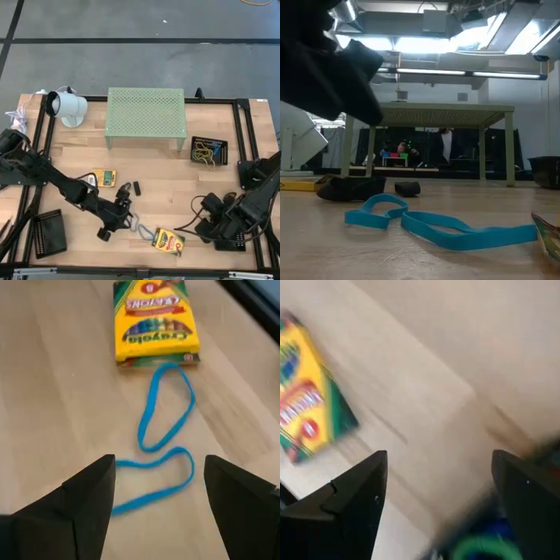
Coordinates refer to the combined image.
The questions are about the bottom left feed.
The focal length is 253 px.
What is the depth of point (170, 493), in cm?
16.5
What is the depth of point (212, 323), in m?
0.233
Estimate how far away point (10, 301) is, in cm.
27.2
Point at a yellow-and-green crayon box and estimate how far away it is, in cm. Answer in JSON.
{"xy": [155, 323], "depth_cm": 22.4}
